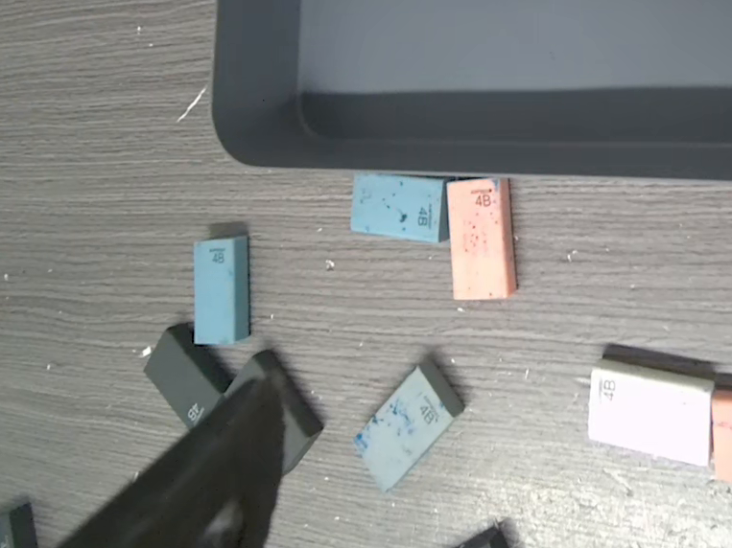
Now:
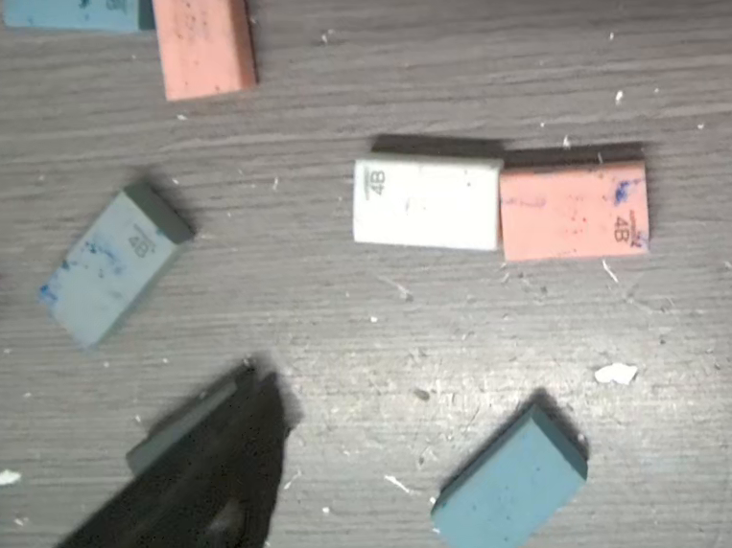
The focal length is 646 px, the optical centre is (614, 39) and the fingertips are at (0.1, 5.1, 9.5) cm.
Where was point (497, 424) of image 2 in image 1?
out of view
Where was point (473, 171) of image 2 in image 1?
[688, 389]
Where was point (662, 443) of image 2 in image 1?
out of view
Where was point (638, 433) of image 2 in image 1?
out of view
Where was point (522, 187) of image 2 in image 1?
[731, 412]
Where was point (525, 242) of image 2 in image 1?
out of view
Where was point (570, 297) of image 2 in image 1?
out of view
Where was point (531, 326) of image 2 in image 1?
out of view
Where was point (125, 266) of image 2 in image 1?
[415, 429]
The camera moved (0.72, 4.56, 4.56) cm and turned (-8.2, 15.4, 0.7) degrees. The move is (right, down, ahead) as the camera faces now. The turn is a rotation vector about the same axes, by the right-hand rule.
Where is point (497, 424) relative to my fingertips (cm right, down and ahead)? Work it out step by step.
In image 1: out of view, so can't triangulate
Depth ≈ 20.7 cm
Right of the camera ≈ -3.8 cm
Down from the camera ≈ 11.5 cm
From the fingertips = (right, down, depth) - fingertips = (-3.8, 11.5, 20.7) - (0.1, 5.1, 9.5) = (-3.9, 6.4, 11.2) cm
Would the fingertips close on that exact spot? no
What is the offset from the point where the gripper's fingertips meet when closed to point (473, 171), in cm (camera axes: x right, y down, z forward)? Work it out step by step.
In image 1: (688, 389)
Lens distortion: small, but non-square pixels can throw off triangulation
Depth ≈ 19.7 cm
Right of the camera ≈ -4.3 cm
Down from the camera ≈ 3.8 cm
From the fingertips = (right, down, depth) - fingertips = (-4.3, 3.8, 19.7) - (0.1, 5.1, 9.5) = (-4.4, -1.3, 10.2) cm
Would the fingertips close on that exact spot? no
